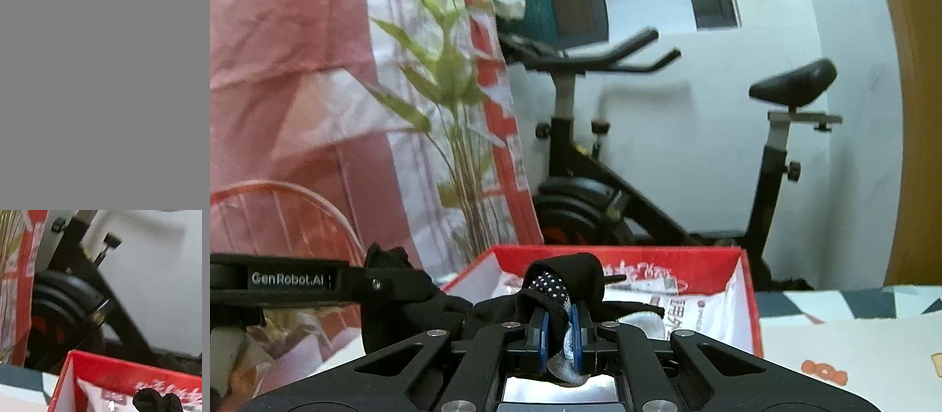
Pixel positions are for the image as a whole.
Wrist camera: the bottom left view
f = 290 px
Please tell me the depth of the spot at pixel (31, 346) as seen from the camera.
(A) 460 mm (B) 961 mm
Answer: (B)
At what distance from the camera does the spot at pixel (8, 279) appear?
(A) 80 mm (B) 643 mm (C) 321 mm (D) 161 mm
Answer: (B)
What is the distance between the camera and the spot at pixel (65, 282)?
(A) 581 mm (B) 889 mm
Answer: (B)
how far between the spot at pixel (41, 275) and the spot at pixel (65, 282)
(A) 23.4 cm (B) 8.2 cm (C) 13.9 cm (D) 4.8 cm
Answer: (B)
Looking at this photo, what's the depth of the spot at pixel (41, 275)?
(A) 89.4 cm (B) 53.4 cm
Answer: (A)
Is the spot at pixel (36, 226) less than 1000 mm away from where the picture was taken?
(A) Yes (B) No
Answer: (A)
